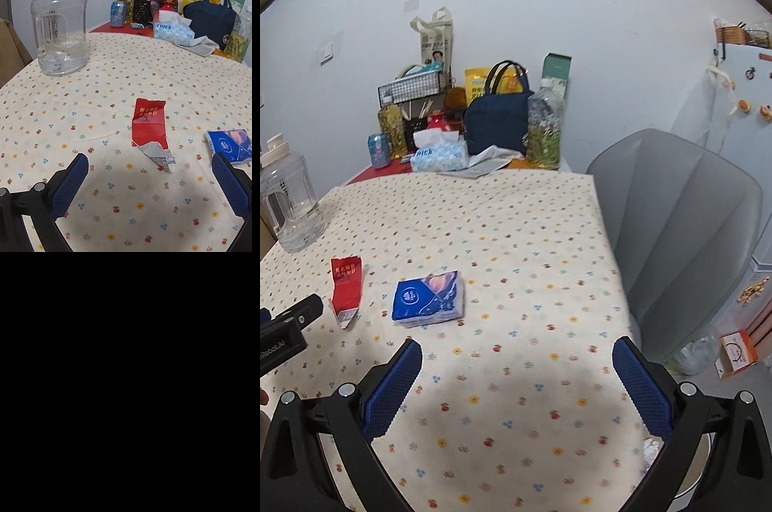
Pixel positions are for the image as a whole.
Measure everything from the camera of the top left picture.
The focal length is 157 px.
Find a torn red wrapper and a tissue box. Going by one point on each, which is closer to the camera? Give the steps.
Torn red wrapper: at (150, 127), depth ≈ 21.4 cm
Tissue box: at (173, 31), depth ≈ 46.9 cm
Comparison: 21.4 < 46.9
Closer: torn red wrapper
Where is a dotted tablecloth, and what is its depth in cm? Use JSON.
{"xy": [124, 213], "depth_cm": 13.4}
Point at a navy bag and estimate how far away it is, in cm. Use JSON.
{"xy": [210, 17], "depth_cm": 50.0}
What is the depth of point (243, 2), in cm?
59.2
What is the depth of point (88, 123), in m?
0.212
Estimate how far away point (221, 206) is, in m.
0.148
